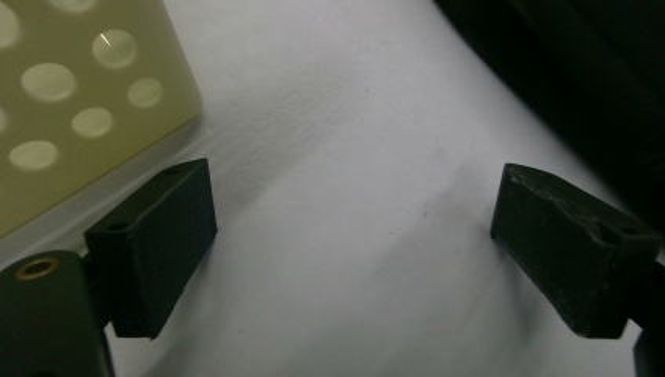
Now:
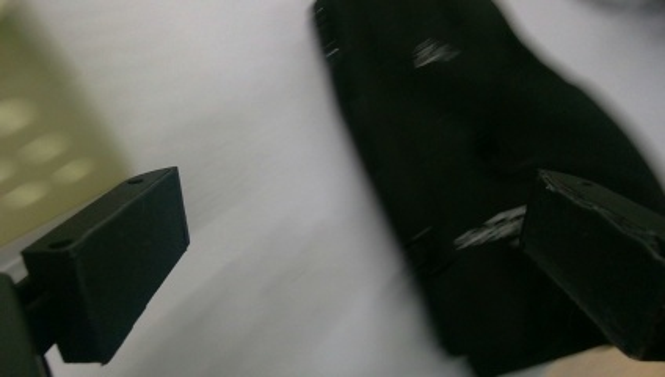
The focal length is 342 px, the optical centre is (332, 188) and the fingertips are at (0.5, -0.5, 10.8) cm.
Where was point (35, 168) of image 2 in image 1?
[101, 80]
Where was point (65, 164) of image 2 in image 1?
[135, 81]
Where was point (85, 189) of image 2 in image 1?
[157, 121]
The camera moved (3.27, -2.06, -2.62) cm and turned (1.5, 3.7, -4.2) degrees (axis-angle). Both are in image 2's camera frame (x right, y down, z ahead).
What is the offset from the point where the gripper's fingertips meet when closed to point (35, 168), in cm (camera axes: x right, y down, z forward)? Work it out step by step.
In image 1: (101, 80)
Lens distortion: small
Corrected for the turn = (101, 80) rotated by (-1.5, -3.7, 4.2) degrees = (78, 67)
Disparity in y = 67 - 168 = -101 px
Pixels from centre = 67 - 188 = -121 px
Depth = (focal length * move down - pixels from centre * move ahead) / disparity = (342 * (-2.06) - (-121) * (-2.62)) / (-101) = (-704.52 - 317.02) / (-101) = -1021.54 / (-101) = 10.1 cm
Right of the camera = (x - centre x) * depth / focal length = (35 - 332) * 10.1 / 342 = -8.8 cm
Down from the camera = (y - centre y) * depth / focal length = (168 - 188) * 10.1 / 342 = -0.6 cm
Offset = (right, down, depth) - fingertips = (-8.8, -0.6, 10.1) - (0.5, -0.5, 10.8) = (-9.3, -0.1, -0.7) cm
Would the fingertips close on that exact spot? no
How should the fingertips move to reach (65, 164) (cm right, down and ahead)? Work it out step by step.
In image 1: (135, 81)
Lens distortion: small
Corrected for the turn = (135, 81) rotated by (-1.5, -3.7, 4.2) degrees = (115, 71)
Disparity in y = 71 - 164 = -93 px
Pixels from centre = 71 - 188 = -117 px
Depth = (focal length * move down - pixels from centre * move ahead) / disparity = (342 * (-2.06) - (-117) * (-2.62)) / (-93) = (-704.52 - 306.54) / (-93) = -1011.06 / (-93) = 10.9 cm
Right of the camera = (x - centre x) * depth / focal length = (65 - 332) * 10.9 / 342 = -8.5 cm
Down from the camera = (y - centre y) * depth / focal length = (164 - 188) * 10.9 / 342 = -0.8 cm
Offset = (right, down, depth) - fingertips = (-8.5, -0.8, 10.9) - (0.5, -0.5, 10.8) = (-9.0, -0.3, 0.1) cm
Would the fingertips close on that exact spot? no
